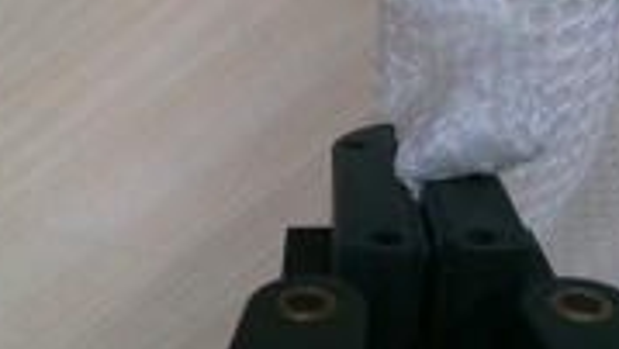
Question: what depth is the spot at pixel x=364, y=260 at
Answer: approximately 8.3 centimeters

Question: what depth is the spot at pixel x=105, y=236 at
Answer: approximately 17.6 centimeters

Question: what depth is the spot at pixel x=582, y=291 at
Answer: approximately 7.6 centimeters

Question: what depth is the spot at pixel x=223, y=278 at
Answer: approximately 17.0 centimeters

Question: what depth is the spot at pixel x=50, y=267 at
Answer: approximately 17.4 centimeters

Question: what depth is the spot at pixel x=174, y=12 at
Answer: approximately 19.2 centimeters

